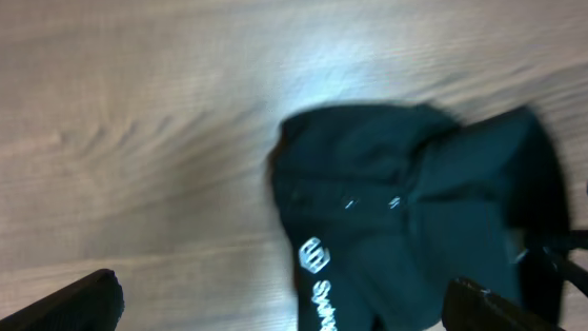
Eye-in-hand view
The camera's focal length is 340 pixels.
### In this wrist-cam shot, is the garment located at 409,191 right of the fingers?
Yes.

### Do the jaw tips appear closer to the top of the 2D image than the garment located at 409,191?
No.

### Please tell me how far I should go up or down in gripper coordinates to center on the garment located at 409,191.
Down 54mm.

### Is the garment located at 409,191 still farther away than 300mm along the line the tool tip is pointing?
No.

